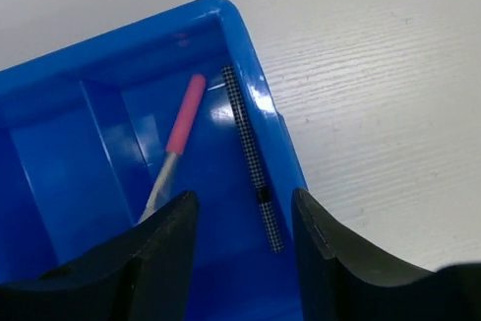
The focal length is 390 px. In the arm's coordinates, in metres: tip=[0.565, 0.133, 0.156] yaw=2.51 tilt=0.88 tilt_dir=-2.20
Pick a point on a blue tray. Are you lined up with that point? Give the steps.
Blue tray: at (53, 141)
Where the gripper would land, going straight down: (251, 176)
Offset right in the picture ≈ -0.136 m
Offset up in the picture ≈ 0.025 m
Picture right, in the arm's axes = (cos(yaw), sin(yaw)) = (cos(2.51), sin(2.51)) = (-0.807, 0.590)
Picture up, in the arm's axes = (-sin(yaw), cos(yaw)) = (-0.590, -0.807)
Move = offset right × picture right + offset up × picture up = -0.136 × (-0.807, 0.590) + 0.025 × (-0.590, -0.807) = (0.095, -0.100) m
New position = tip + move = (0.565, 0.133) + (0.095, -0.100) = (0.660, 0.033) m
Distance to move = √(0.095² + (-0.100)²) = 0.138 m
Lined up (within 0.02 m)? 0.138 ≥ 0.02, so no
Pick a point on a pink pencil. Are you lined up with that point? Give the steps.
Pink pencil: at (160, 193)
Where the gripper would land, going straight down: (251, 176)
Offset right in the picture ≈ -0.061 m
Offset up in the picture ≈ -0.010 m
Picture right, in the arm's axes = (cos(yaw), sin(yaw)) = (cos(2.51), sin(2.51)) = (-0.807, 0.590)
Picture up, in the arm's axes = (-sin(yaw), cos(yaw)) = (-0.590, -0.807)
Move = offset right × picture right + offset up × picture up = -0.061 × (-0.807, 0.590) + (-0.010) × (-0.590, -0.807) = (0.055, -0.028) m
New position = tip + move = (0.565, 0.133) + (0.055, -0.028) = (0.620, 0.105) m
Distance to move = √(0.055² + (-0.028)²) = 0.062 m
Lined up (within 0.02 m)? 0.062 ≥ 0.02, so no
